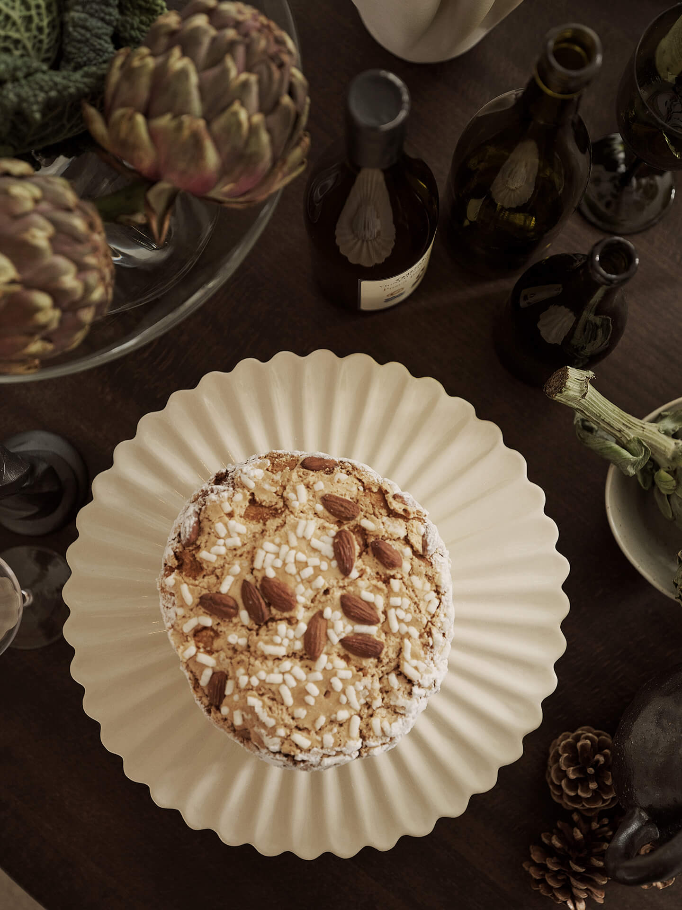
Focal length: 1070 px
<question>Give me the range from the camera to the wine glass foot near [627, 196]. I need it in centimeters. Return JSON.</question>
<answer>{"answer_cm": 75.7}</answer>
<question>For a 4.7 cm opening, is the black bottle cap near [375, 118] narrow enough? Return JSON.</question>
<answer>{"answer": true}</answer>
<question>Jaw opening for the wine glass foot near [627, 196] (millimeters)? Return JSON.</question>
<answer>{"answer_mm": 71}</answer>
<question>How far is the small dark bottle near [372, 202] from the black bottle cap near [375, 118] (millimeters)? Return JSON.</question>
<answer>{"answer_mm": 110}</answer>
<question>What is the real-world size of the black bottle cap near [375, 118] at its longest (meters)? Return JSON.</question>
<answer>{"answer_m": 0.049}</answer>
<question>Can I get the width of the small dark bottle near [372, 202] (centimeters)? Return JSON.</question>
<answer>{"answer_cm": 8.1}</answer>
